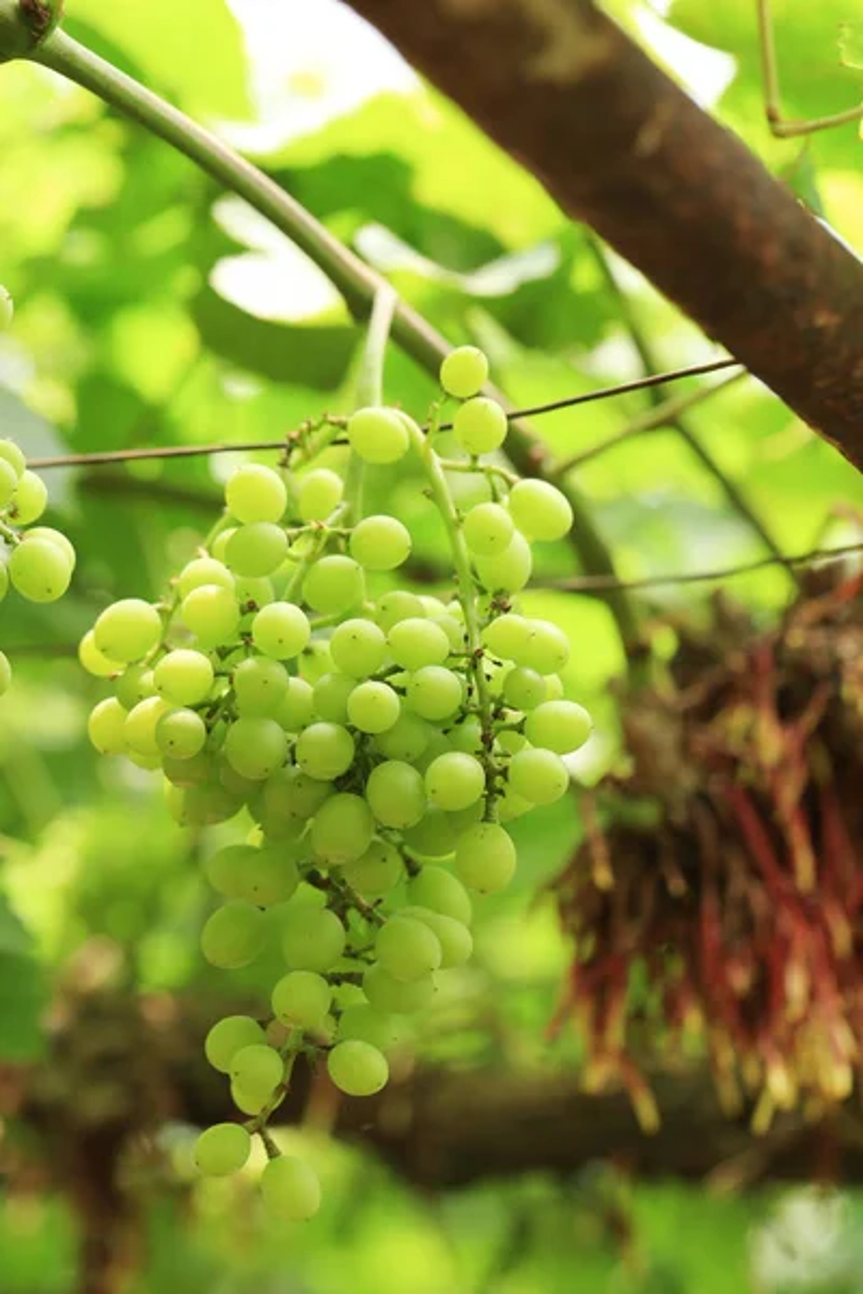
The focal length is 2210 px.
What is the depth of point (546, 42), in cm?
44.4
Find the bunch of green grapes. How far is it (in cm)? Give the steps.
Position in the image: (348, 749)
Endpoints: (277, 1208), (451, 354)
Size in pixels = sqrt((451 - 277)^2 + (1208 - 354)^2) = 872 px
Physical size: about 23.0 cm
Distance from the camera = focal length * physical size / size in pixels = 2210 * 23.0 / 872 = 58.3 cm
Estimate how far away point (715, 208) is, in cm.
47.5
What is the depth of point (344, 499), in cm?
62.3
